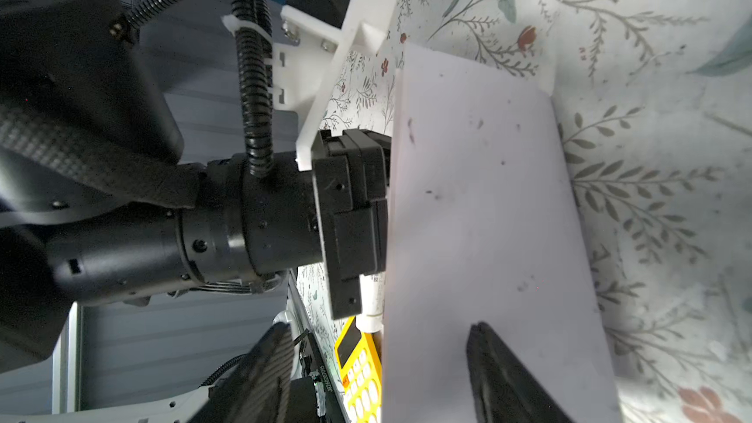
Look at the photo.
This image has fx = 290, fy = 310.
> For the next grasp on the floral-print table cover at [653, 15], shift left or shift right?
right
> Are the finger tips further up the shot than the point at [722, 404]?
yes
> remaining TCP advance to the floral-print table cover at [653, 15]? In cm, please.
6
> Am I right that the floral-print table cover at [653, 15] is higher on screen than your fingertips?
yes
